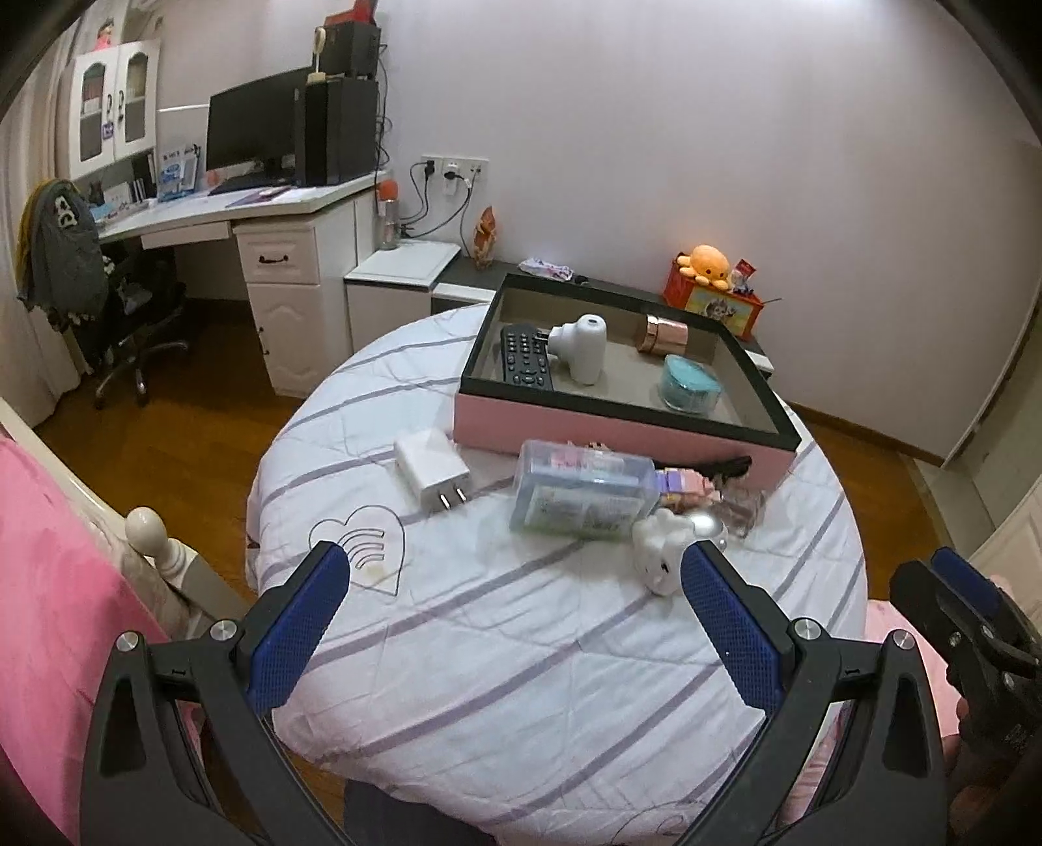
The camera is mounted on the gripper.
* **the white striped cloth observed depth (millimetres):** 190
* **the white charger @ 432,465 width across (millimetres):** 40
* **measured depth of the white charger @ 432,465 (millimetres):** 275
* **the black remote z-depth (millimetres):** 370
